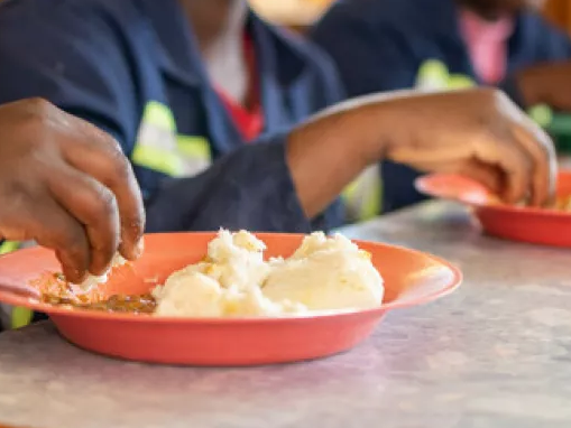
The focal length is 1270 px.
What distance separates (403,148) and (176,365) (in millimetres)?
556

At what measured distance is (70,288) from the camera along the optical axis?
3.19 ft

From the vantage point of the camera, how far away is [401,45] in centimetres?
268

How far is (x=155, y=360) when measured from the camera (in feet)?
2.80

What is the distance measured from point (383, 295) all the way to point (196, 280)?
6.1 inches

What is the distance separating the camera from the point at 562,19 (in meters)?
4.99

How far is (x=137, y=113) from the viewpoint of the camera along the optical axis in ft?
5.36

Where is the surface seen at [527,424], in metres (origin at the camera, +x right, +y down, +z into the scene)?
(0.14, 0.12, 0.75)

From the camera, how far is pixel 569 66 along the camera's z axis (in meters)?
2.42

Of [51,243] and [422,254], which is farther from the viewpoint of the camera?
[422,254]

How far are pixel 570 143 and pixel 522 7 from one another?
0.61m

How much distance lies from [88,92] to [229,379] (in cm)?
79

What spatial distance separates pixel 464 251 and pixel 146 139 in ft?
1.58

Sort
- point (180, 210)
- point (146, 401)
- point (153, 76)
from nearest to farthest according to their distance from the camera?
1. point (146, 401)
2. point (180, 210)
3. point (153, 76)

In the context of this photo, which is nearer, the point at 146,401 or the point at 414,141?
the point at 146,401

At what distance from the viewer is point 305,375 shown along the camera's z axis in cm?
84

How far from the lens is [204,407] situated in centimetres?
76

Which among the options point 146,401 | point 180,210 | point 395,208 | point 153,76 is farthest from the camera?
point 395,208

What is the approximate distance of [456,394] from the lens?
0.81 m

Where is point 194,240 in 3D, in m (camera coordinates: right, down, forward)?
(-0.08, 0.02, 1.08)

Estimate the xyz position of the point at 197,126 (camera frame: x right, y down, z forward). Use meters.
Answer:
(-0.12, -0.12, 1.73)

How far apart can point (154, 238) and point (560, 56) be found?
2258 mm
